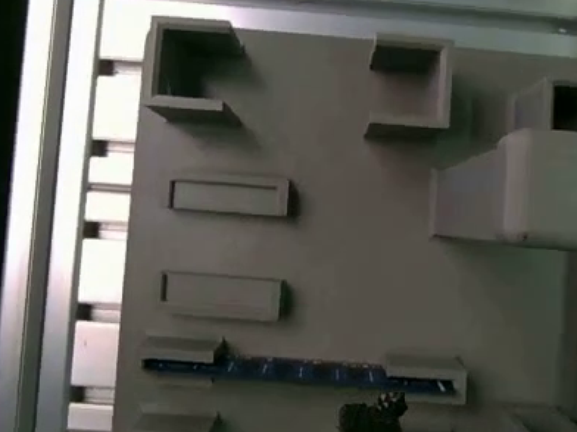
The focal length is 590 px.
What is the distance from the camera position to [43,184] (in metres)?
0.29

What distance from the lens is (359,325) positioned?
0.27 meters

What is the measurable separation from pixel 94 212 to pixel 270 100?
100 mm

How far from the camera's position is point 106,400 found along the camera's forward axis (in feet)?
0.95

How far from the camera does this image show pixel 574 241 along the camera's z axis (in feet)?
0.44

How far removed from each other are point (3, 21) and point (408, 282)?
3.477 ft

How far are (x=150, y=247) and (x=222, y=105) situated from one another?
0.08 m

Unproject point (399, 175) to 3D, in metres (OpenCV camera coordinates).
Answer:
(0.053, -0.019, 0.273)

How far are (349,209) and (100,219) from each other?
0.392 feet

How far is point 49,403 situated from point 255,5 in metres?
0.22

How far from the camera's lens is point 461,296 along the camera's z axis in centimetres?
27.2

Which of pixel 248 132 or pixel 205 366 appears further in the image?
pixel 248 132

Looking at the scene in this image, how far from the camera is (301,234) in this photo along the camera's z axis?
0.28 meters

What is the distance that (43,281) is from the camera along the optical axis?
29.1 cm

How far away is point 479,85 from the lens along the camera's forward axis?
0.27 m

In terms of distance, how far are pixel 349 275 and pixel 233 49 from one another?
4.63 inches

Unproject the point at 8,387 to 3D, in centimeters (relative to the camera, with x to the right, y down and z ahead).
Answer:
(-13.3, 8.2, 28.9)

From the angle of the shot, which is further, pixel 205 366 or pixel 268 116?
pixel 268 116

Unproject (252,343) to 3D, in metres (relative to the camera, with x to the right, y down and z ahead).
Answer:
(-0.016, 0.059, 0.277)

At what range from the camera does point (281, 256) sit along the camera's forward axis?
276 mm
